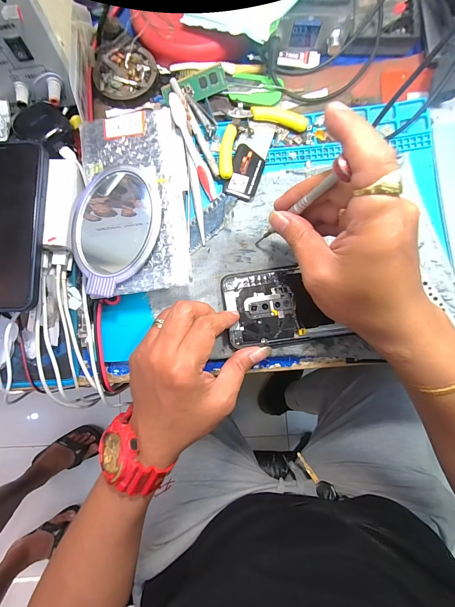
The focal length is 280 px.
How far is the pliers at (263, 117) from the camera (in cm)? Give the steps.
Edges: (218, 172), (307, 118)
Actual size parallel to the image plane ≈ 10.8 cm
Size in pixels = √((307 − 218)² + (172 − 118)²) = 104 px
Distance = focal length × actual size ÷ size in pixels = 280 × 10.8 ÷ 104 = 29.1 cm
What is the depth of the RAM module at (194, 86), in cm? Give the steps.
Edges: (163, 99), (225, 76)
Actual size parallel to the image plane ≈ 7.1 cm
Size in pixels = √((225 − 163)² + (99 − 76)²) = 66 px
Distance = focal length × actual size ÷ size in pixels = 280 × 7.1 ÷ 66 = 30.1 cm
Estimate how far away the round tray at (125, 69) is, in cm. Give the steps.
Edges: (92, 73), (158, 73)
Actual size parallel to the image plane ≈ 7.2 cm
Size in pixels = 158 − 92 = 66 px
Distance = focal length × actual size ÷ size in pixels = 280 × 7.2 ÷ 66 = 30.5 cm
